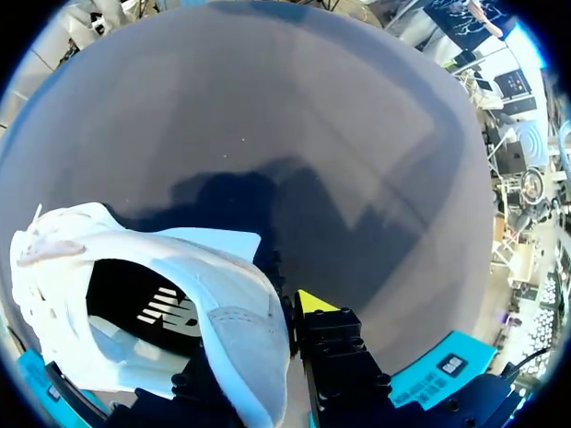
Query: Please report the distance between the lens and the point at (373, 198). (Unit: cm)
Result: Looks like 19.1cm.
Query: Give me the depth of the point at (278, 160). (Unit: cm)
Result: It's 16.8cm away.
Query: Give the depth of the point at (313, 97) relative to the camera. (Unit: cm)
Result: The camera is 17.7cm from the point at (313, 97).
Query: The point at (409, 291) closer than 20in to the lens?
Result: Yes
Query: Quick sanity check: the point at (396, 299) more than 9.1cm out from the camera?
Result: Yes
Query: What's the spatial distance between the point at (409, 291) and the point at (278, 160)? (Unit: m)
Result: I'd say 0.231m.
